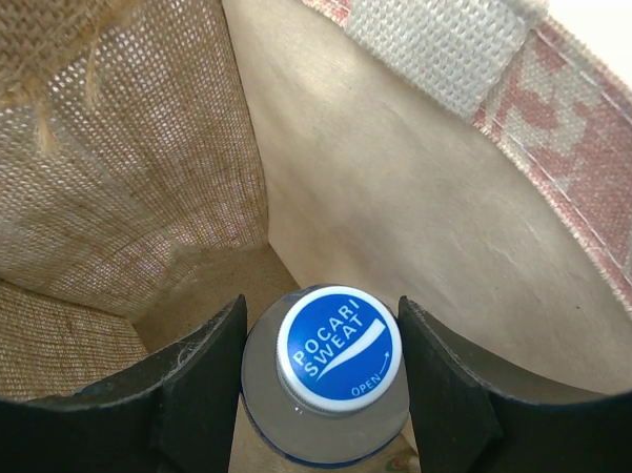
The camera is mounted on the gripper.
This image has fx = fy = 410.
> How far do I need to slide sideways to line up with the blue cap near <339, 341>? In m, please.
Right by 0.004 metres
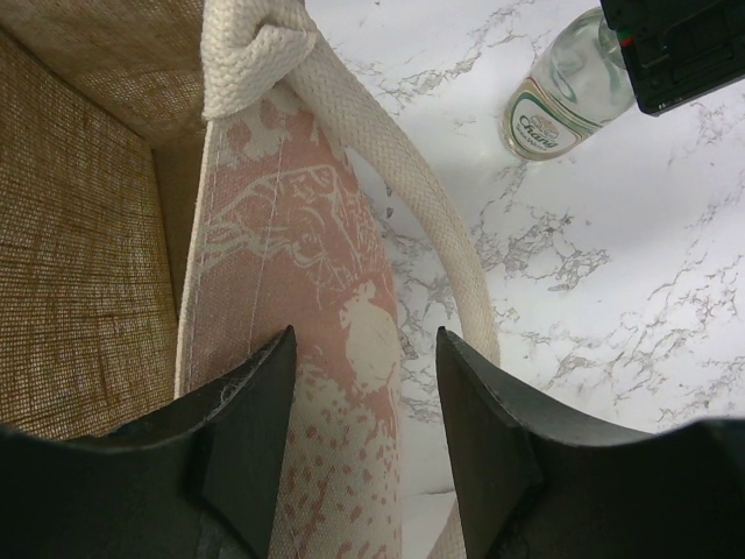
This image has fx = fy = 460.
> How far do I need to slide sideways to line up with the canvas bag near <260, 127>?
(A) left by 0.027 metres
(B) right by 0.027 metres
A
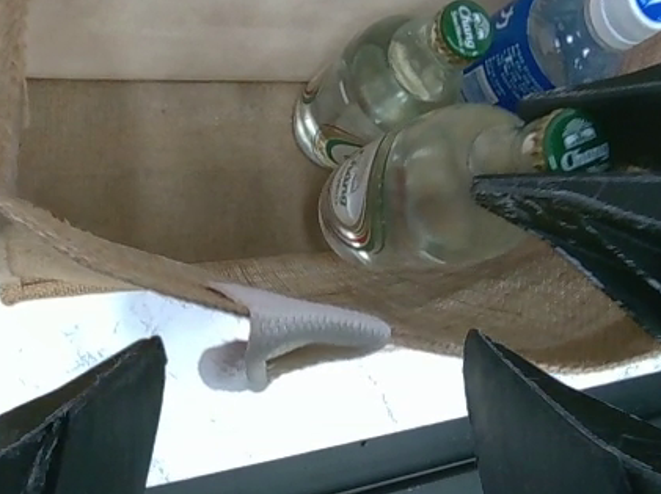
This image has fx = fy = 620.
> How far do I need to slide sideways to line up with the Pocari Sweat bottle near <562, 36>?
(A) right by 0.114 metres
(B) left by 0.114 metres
A
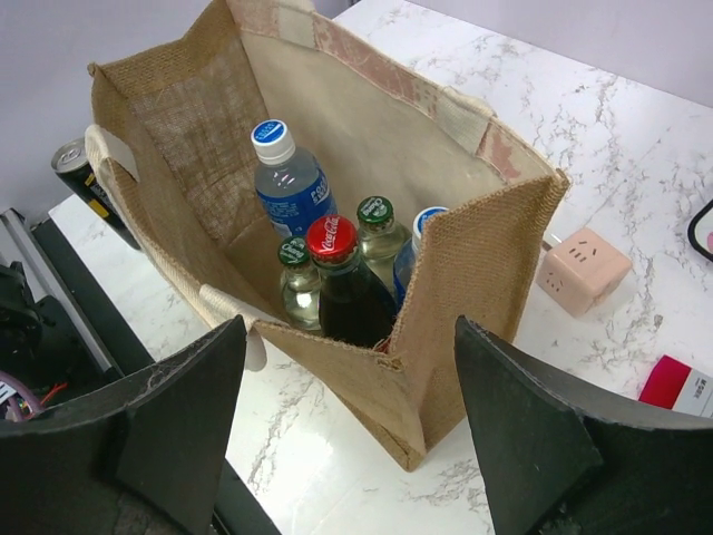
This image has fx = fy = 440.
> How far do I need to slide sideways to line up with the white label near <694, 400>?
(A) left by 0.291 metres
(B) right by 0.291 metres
B
